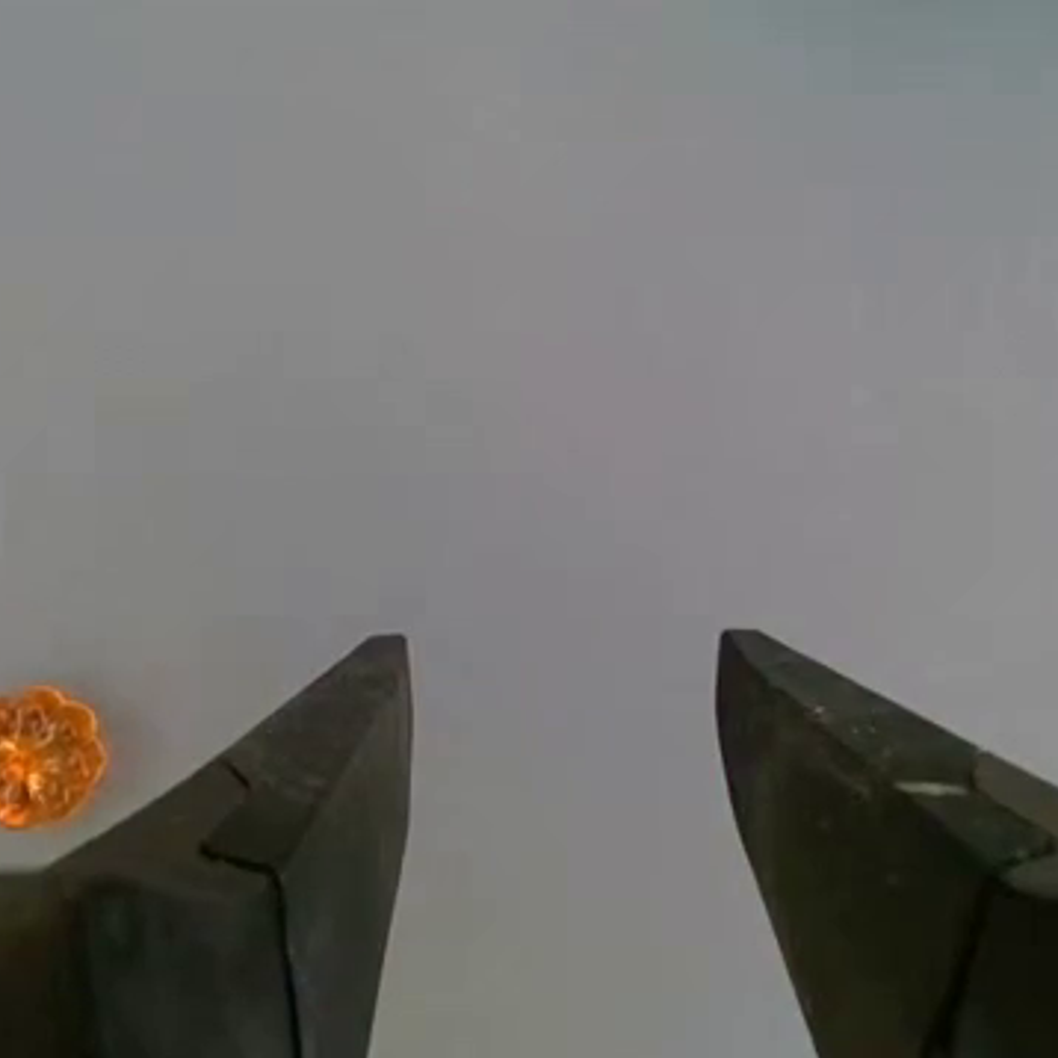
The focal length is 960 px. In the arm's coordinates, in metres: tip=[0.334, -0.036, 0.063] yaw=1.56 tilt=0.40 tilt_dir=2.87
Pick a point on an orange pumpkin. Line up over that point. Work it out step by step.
Orange pumpkin: pixel (33, 752)
Spot straight below the gripper: (489, 640)
Error right in the picture ≈ -0.078 m
Error up in the picture ≈ -0.018 m
Picture right, in the arm's axes = (cos(yaw), sin(yaw)) = (cos(1.56), sin(1.56)) = (0.011, 1.000)
Picture up, in the arm's axes = (-sin(yaw), cos(yaw)) = (-1.000, 0.011)
Move = error right × picture right + error up × picture up = -0.078 × (0.011, 1.000) + (-0.018) × (-1.000, 0.011) = (0.017, -0.078) m
Target = tip + move = (0.334, -0.036) + (0.017, -0.078) = (0.351, -0.114) m
Distance to move = √(0.017² + (-0.078)²) = 0.080 m
Lined up already (within 0.02 m)? 0.080 ≥ 0.02, so no
